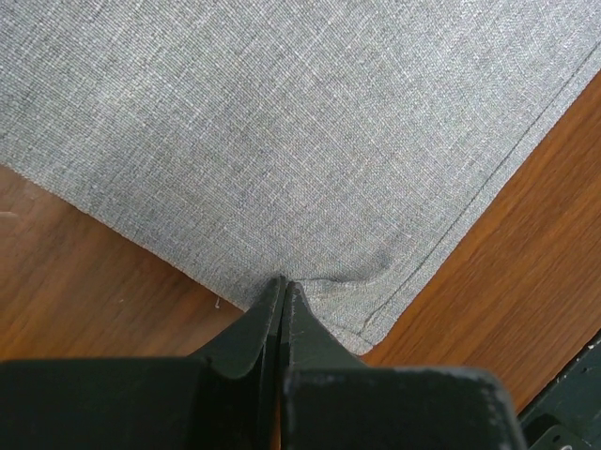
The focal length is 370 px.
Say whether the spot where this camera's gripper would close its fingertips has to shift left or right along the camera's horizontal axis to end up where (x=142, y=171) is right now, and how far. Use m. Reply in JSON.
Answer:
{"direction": "left", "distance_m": 0.047}

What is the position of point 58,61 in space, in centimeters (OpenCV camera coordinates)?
(-7.2, -4.8, 10.5)

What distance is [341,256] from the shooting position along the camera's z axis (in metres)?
0.156

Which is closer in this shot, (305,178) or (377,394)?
(377,394)

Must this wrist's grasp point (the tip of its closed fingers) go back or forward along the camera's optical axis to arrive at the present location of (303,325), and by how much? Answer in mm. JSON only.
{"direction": "back", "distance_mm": 53}

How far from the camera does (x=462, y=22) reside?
5.33 inches

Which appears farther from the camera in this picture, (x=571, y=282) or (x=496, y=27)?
(x=571, y=282)

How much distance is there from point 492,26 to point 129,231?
0.155 metres

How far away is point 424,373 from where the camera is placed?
0.108ft

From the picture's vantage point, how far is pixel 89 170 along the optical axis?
0.117 m

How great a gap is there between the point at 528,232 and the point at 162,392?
199mm

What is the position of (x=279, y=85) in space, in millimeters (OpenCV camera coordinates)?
(-9, -49, 125)

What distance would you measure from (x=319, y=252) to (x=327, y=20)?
8.5 cm

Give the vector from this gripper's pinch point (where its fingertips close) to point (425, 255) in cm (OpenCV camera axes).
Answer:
(6.3, -1.2, 2.1)

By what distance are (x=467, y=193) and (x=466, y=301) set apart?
0.200ft

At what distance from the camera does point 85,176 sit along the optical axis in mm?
117

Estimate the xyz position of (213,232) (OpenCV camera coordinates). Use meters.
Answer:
(-0.035, 0.002, 0.136)

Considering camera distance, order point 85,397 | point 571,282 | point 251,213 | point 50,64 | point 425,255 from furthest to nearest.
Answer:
point 571,282
point 425,255
point 251,213
point 50,64
point 85,397

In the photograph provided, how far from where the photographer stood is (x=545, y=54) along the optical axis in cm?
15.1

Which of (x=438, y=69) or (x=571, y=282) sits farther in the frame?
(x=571, y=282)

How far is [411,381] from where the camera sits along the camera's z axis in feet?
0.107

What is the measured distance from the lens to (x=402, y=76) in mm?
136

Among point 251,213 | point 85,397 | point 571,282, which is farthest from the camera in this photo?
point 571,282

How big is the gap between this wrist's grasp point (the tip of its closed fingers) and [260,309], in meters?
0.041

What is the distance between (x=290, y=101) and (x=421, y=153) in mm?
59

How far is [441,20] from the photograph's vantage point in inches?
5.23
